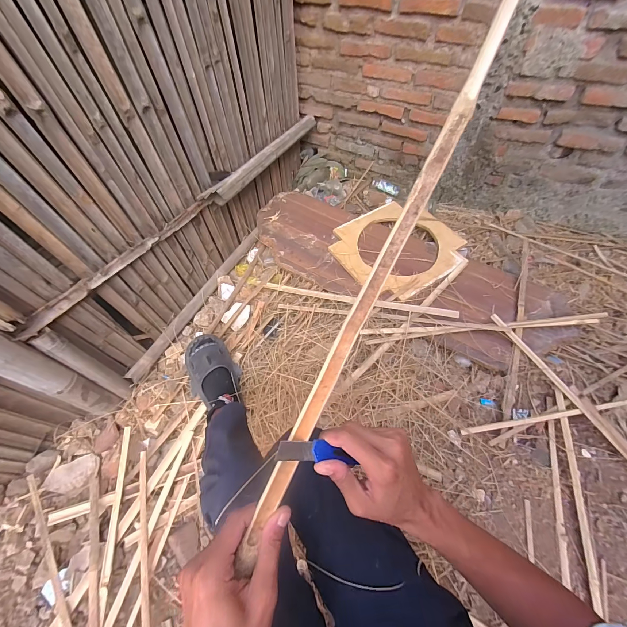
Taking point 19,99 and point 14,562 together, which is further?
point 14,562

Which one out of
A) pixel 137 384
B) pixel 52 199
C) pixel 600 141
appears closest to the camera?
pixel 52 199

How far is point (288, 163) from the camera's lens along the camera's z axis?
144.0cm

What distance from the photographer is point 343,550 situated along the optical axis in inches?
16.36

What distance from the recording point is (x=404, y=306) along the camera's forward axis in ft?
3.315

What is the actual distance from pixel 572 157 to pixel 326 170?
1033 mm

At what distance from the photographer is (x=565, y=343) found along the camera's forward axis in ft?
3.190

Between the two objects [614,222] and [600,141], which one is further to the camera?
[614,222]

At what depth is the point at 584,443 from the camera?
2.840 feet

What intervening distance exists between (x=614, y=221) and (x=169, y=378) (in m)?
1.847

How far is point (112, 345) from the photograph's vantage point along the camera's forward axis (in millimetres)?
875

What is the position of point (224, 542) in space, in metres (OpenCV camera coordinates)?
(-0.077, 0.199, 0.252)

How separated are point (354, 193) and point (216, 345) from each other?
1025 millimetres

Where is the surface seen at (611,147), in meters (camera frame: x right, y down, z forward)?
(1.100, -0.613, 1.071)

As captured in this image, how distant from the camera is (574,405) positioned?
863 millimetres

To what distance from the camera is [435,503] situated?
32.5 centimetres

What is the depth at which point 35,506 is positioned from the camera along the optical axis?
739 millimetres

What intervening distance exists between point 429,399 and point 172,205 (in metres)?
1.011

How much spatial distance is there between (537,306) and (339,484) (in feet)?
3.461

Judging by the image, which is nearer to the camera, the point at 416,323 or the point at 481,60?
the point at 481,60

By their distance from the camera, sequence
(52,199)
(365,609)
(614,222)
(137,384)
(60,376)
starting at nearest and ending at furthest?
(365,609) < (52,199) < (60,376) < (137,384) < (614,222)

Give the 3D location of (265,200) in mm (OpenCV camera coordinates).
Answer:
(-223, -525, 1349)

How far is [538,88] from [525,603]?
1429 millimetres
